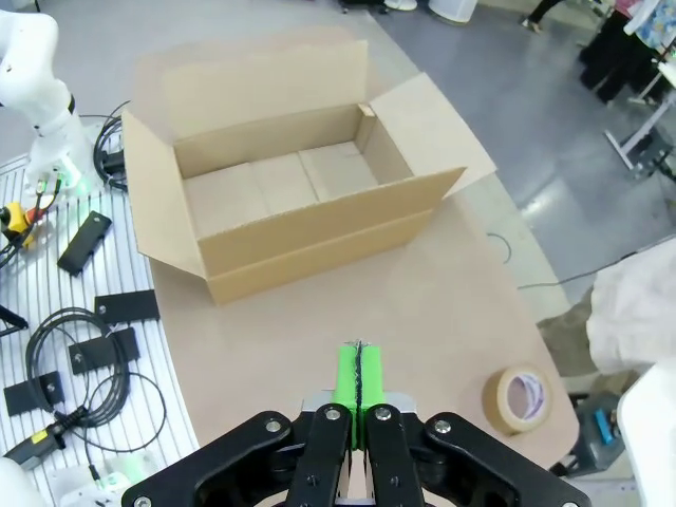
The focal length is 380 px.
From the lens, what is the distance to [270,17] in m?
2.40

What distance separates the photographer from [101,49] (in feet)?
6.62

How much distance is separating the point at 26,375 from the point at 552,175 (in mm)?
2705

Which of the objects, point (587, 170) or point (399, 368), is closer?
point (399, 368)

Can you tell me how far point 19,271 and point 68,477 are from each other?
0.46m

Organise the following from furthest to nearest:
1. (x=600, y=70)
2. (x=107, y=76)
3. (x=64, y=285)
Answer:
(x=600, y=70)
(x=107, y=76)
(x=64, y=285)

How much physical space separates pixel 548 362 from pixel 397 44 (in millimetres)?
2572

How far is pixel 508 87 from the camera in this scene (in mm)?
2534

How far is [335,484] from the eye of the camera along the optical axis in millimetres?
78

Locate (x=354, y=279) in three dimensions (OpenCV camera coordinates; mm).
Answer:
(25, 28, 619)

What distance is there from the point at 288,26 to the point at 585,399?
2835 mm

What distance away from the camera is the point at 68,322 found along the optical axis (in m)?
0.62

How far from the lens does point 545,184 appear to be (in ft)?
6.96

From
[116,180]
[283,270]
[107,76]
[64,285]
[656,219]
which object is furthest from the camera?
[656,219]

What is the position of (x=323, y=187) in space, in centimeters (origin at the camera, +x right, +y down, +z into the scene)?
(-2.7, -13.5, 68.6)

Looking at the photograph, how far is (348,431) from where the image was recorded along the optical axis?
0.324ft

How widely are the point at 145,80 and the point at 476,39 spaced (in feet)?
9.98

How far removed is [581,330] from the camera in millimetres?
947

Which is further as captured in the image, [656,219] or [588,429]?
[656,219]

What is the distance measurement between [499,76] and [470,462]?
3.16m

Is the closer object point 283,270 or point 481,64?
point 283,270

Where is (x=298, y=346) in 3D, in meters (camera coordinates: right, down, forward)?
(-0.060, 0.126, 0.556)

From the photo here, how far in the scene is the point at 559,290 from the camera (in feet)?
5.88
